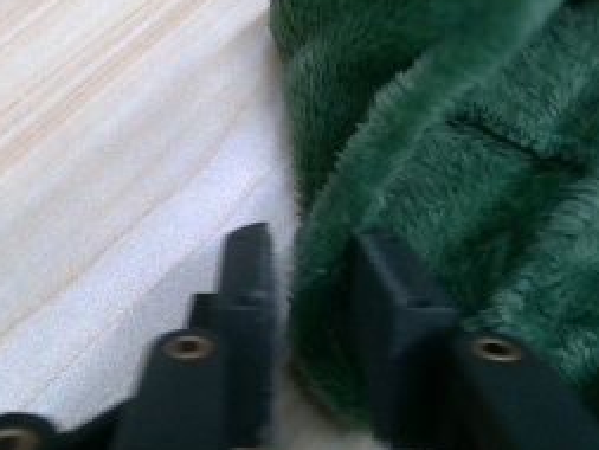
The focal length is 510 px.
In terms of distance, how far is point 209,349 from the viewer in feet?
0.22

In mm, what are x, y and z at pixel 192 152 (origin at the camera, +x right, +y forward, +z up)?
(-27, 126, 18)

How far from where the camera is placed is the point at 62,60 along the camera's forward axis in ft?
0.44

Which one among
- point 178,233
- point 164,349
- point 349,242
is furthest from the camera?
point 178,233

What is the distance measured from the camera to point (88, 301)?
10.9 centimetres

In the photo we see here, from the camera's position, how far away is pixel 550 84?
4.56 inches

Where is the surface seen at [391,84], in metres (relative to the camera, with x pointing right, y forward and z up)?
(0.015, 0.085, 0.023)

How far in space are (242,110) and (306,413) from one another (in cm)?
7.6

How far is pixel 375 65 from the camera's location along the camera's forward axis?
0.09 m

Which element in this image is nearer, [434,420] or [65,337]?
[434,420]

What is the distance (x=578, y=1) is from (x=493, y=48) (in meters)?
0.07

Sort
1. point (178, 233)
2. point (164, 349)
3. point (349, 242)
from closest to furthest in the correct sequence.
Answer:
point (164, 349) < point (349, 242) < point (178, 233)

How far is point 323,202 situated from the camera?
88 millimetres

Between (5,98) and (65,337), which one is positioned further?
(5,98)

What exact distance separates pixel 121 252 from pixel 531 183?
0.09 meters

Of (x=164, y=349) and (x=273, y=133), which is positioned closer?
(x=164, y=349)

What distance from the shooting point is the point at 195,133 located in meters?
0.13

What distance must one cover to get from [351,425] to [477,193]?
53 millimetres

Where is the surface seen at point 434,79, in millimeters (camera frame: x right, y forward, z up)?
(21, 82, 23)

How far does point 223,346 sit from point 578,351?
64mm

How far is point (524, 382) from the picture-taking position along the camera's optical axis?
0.06 metres

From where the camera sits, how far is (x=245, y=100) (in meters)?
0.13

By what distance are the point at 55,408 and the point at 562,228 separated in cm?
10.3
